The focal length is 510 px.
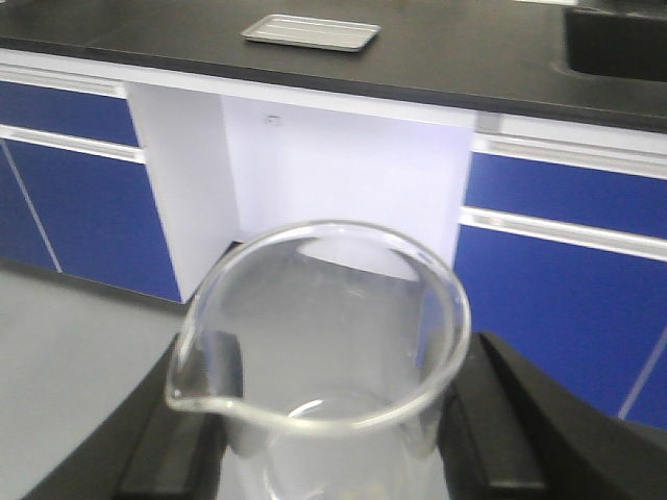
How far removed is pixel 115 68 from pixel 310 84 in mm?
390

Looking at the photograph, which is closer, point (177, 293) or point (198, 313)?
point (198, 313)

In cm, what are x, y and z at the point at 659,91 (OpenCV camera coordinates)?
(49.5, -21.5, 79.0)

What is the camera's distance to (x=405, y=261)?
11.3 cm

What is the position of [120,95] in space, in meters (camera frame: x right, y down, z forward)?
(-0.419, -0.271, 1.026)

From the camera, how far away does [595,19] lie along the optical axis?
44.38 inches

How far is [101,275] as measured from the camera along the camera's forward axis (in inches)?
56.16

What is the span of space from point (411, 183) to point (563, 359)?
21.47 inches

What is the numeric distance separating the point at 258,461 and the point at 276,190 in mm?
1419

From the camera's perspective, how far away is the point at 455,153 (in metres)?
1.251

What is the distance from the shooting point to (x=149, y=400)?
0.081 metres

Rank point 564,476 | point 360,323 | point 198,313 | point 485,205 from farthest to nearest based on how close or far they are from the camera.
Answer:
point 485,205
point 360,323
point 198,313
point 564,476

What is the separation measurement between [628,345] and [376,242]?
1051 millimetres

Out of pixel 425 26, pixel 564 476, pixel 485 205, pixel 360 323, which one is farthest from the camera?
pixel 425 26

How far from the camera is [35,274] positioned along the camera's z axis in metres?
1.623

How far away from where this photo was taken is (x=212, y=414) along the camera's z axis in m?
0.082

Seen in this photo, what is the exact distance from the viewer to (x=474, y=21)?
1.073 metres

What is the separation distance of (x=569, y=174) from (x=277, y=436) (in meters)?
0.848

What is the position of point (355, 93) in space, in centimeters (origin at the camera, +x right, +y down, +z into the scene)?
(3.7, -22.7, 84.0)

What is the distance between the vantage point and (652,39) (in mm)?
1113

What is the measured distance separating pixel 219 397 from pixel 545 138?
2.662 feet

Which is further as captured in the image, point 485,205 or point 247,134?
point 247,134

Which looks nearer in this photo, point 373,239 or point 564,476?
point 564,476
